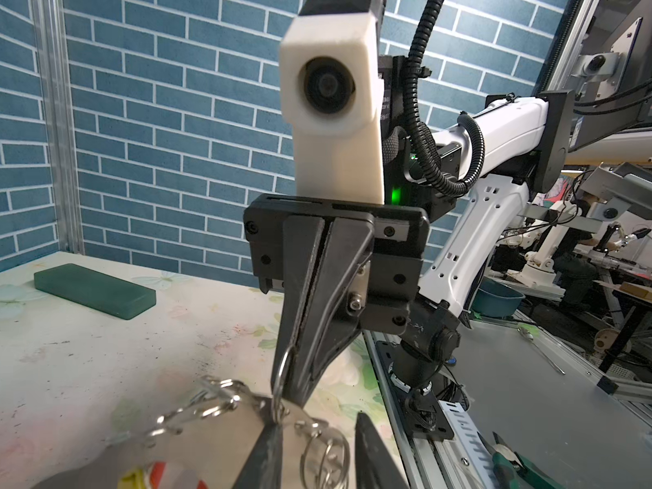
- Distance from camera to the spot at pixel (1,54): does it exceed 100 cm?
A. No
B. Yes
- A
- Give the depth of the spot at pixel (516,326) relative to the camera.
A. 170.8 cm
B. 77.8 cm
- B
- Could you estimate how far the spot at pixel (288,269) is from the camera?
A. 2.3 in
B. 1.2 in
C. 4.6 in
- C
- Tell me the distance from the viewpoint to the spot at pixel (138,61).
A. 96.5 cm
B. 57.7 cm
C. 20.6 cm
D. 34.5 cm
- B
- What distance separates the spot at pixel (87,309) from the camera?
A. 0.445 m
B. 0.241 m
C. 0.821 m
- A
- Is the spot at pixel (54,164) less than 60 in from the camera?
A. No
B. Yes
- B
